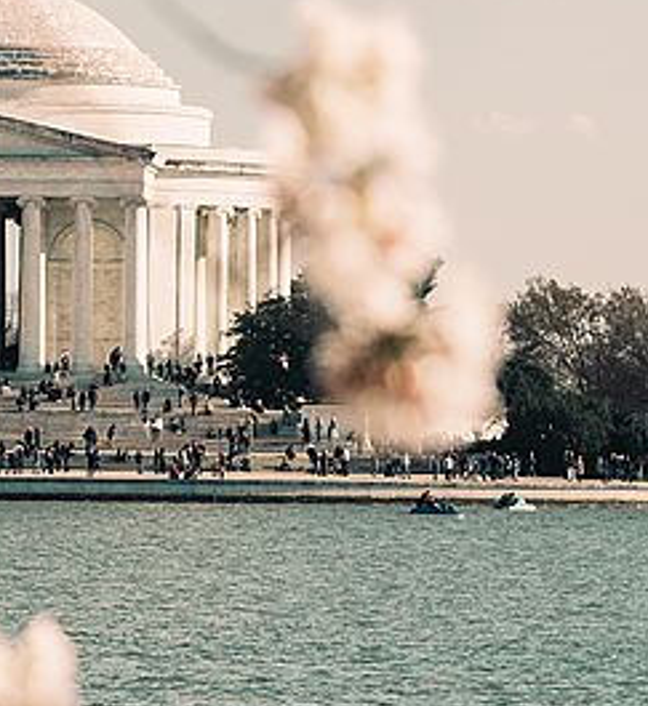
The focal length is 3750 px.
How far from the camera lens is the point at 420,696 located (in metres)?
71.3

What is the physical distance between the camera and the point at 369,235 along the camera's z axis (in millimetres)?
4829

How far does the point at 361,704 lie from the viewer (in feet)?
226

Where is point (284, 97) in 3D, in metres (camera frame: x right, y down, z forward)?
(-0.05, -0.32, 4.71)

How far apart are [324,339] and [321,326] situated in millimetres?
69

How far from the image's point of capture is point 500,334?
205 inches

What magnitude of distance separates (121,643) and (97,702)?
41.0 ft

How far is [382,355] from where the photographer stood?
4.96m

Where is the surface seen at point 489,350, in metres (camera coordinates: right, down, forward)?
(0.22, 0.00, 5.01)

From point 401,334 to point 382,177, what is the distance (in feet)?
0.78

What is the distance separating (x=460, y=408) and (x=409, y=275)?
197mm

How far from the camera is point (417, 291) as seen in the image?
506cm

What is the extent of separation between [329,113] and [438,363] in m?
0.37

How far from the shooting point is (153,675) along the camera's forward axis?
7308 cm

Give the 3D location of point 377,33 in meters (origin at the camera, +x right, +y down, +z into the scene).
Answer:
(0.07, -0.41, 4.84)

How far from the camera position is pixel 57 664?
664 cm

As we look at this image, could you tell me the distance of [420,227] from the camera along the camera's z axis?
189 inches

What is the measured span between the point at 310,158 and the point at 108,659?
71.5 metres
